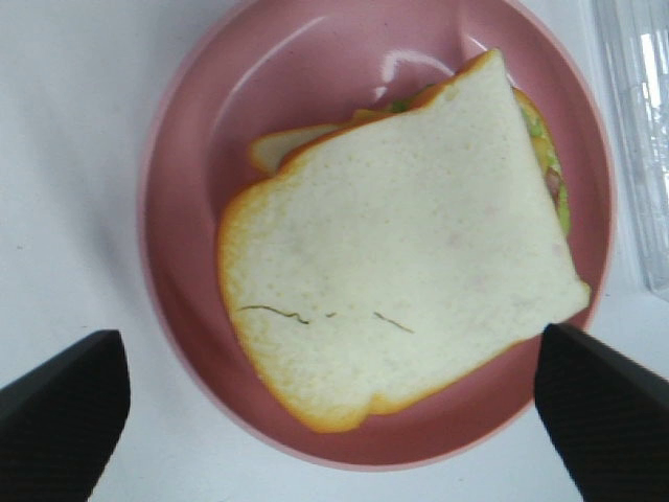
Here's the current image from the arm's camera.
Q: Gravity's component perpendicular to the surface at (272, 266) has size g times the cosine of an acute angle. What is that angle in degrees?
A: 7
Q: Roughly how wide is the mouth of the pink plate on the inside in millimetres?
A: 189
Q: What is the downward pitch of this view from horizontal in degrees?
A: 71
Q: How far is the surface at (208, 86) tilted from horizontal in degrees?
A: 48
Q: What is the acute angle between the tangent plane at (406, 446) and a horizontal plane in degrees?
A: 68
